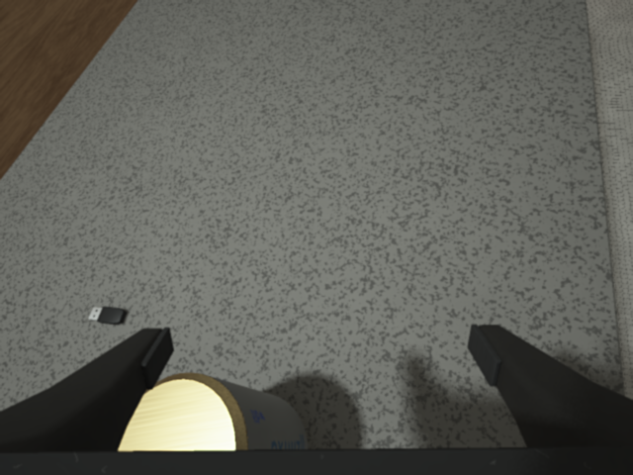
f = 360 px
<question>Find the distance between the can @ (212, 418) and the camera. Tell me briefly.</question>
<answer>Around 16.7 centimeters.</answer>
<question>How much distance separates the camera from the point at (445, 238)? Tell me briefly.</question>
<answer>29.8 centimeters or so.</answer>
<question>Estimate the distance that separates the plug @ (108, 315) and the can @ (212, 418). Tell me briefly.</question>
<answer>Roughly 22.6 centimeters.</answer>
<question>How far away does the plug @ (108, 315) sit from the point where this was shot? Tell me briefly.</question>
<answer>Approximately 33.7 centimeters.</answer>
<question>Guess how far the point at (618, 144) is from the lens. Answer in a sentence.</question>
<answer>The point at (618, 144) sits about 99.0 centimeters away.</answer>
<question>How far do you reckon the point at (580, 364) is from the point at (26, 143)? Tell me briefly.</question>
<answer>roughly 93.1 centimeters</answer>
<question>Can you tell how far the point at (326, 445) is from the camera? Answer in a sentence.</question>
<answer>That's 24.7 centimeters.</answer>
<question>Range to the point at (427, 376)? Tell me briefly.</question>
<answer>Approximately 25.2 centimeters.</answer>
